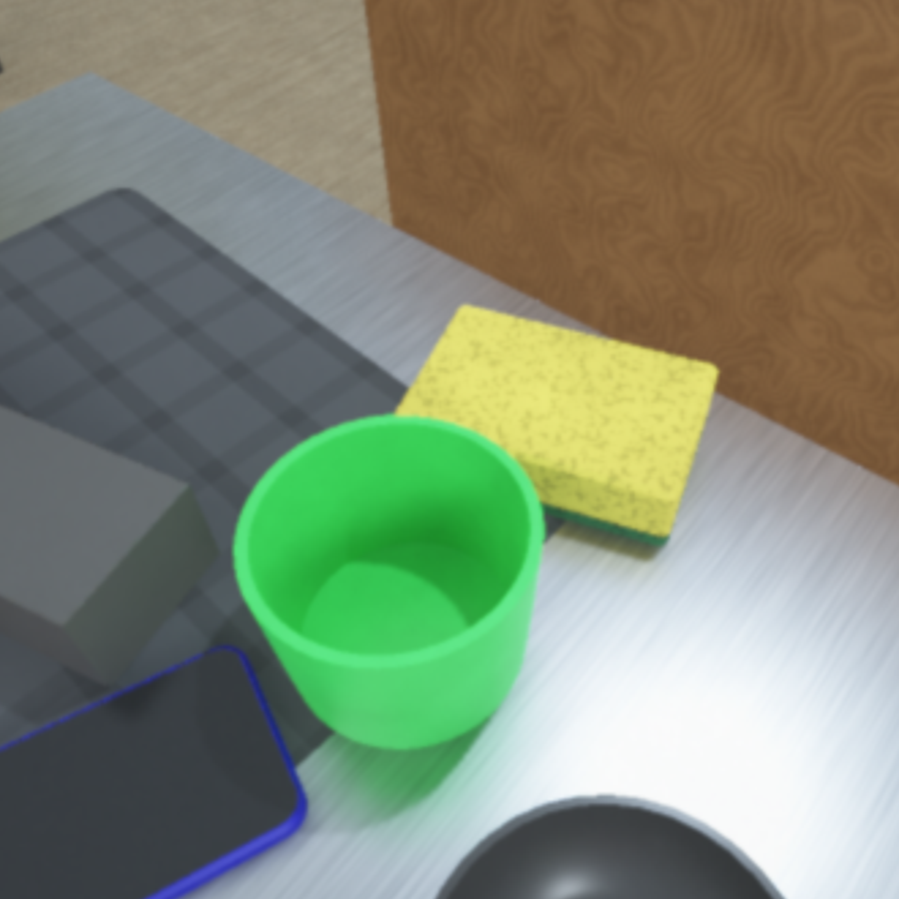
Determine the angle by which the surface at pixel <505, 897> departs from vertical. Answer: 43°.
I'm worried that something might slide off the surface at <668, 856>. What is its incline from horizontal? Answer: 52°.
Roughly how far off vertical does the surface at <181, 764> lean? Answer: 90°.
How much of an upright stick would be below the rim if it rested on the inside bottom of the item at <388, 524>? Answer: 6.4cm.
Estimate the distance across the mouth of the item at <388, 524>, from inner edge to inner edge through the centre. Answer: 8.6cm.
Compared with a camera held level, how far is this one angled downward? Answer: 49°.
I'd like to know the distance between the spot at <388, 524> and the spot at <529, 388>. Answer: 7.8cm.
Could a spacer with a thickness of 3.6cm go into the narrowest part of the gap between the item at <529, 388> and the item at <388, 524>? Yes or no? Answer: No.
